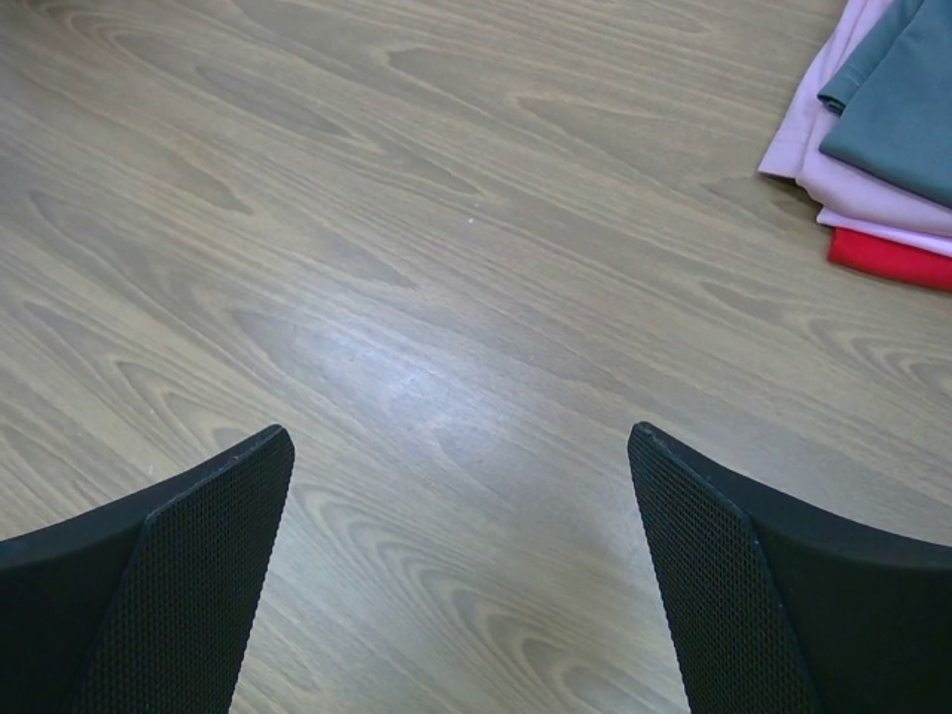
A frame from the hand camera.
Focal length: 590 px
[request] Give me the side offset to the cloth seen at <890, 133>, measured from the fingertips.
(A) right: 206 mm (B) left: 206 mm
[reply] A
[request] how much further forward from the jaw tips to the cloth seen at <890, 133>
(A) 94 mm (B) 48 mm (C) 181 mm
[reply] C
